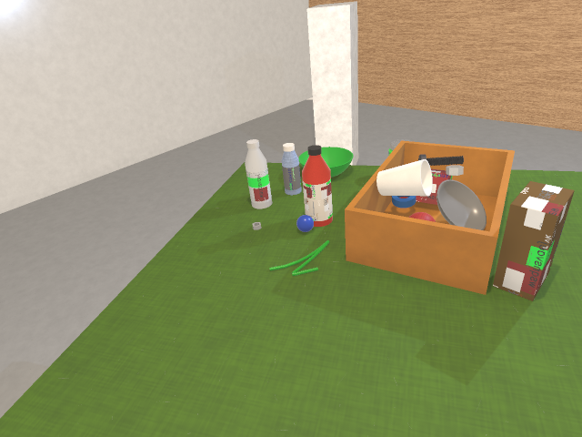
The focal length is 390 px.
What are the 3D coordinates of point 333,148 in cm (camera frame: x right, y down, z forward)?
(13.1, -21.5, 120.9)

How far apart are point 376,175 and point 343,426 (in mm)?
516

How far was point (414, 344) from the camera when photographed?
60.4 cm

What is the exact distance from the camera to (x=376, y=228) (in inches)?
28.51

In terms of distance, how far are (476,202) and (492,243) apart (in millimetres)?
268

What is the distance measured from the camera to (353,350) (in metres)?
0.604

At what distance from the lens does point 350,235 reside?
762 mm

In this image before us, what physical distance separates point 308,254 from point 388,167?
28.5 cm

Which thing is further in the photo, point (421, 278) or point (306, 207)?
point (306, 207)

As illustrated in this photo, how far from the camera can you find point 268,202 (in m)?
1.022

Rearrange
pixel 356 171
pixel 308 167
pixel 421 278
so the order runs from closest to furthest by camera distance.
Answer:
pixel 421 278
pixel 308 167
pixel 356 171

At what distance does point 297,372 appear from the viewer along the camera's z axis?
580mm

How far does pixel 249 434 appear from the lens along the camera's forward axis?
50.6cm

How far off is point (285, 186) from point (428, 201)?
37.1cm

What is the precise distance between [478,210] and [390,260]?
10.71 inches

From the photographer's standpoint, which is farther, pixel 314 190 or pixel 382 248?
pixel 314 190

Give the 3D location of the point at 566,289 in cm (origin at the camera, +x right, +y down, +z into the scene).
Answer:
(47.3, 12.1, 67.4)

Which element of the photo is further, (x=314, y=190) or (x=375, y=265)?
(x=314, y=190)

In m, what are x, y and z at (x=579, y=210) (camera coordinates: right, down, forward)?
(0.645, -0.017, 0.875)

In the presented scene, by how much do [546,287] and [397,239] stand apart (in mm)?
266

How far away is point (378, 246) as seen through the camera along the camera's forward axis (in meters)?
0.741

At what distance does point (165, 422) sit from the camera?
1.744ft

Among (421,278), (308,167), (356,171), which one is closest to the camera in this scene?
(421,278)
